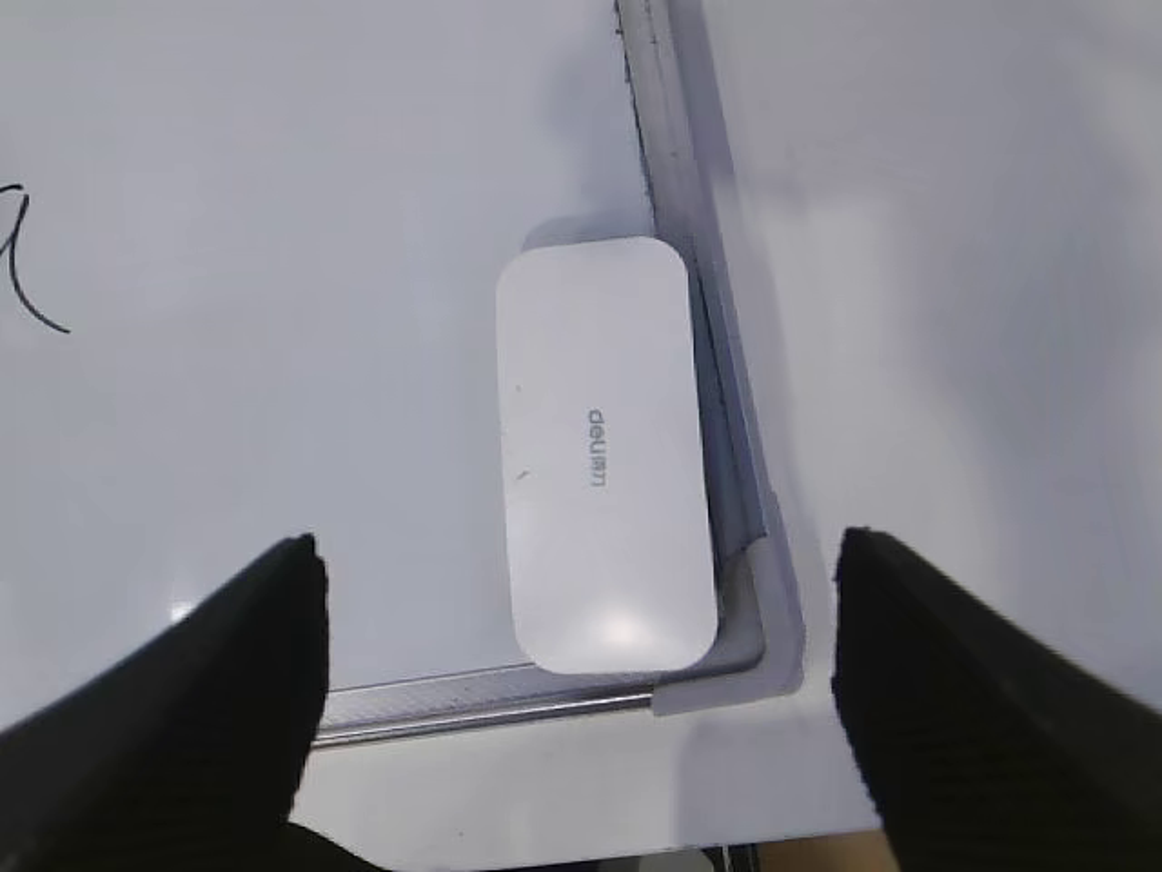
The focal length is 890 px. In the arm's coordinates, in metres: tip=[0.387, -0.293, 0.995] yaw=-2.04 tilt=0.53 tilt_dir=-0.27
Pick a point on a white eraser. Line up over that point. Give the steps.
White eraser: at (598, 455)
Spot straight below the gripper: (624, 532)
Error right in the picture ≈ -0.008 m
Error up in the picture ≈ 0.023 m
Picture right, in the arm's axes = (cos(yaw), sin(yaw)) = (cos(-2.04), sin(-2.04)) = (-0.452, -0.892)
Picture up, in the arm's axes = (-sin(yaw), cos(yaw)) = (0.892, -0.452)
Move = error right × picture right + error up × picture up = -0.008 × (-0.452, -0.892) + 0.023 × (0.892, -0.452) = (0.024, -0.003) m
Target = tip + move = (0.387, -0.293) + (0.024, -0.003) = (0.411, -0.296) m
Distance to move = √(0.024² + (-0.003)²) = 0.024 m
Lined up already (within 0.02 m)? 0.024 ≥ 0.02, so no
